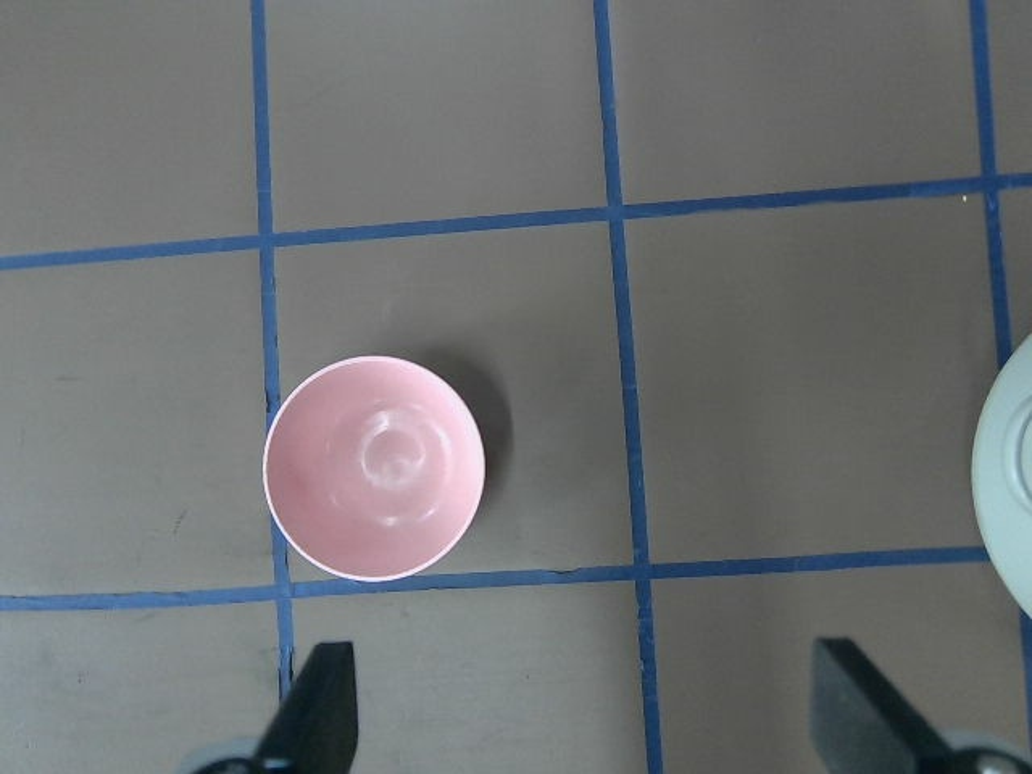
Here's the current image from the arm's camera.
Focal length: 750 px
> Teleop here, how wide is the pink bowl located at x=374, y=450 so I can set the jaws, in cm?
13.5cm
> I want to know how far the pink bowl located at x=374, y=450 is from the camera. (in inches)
19.5in
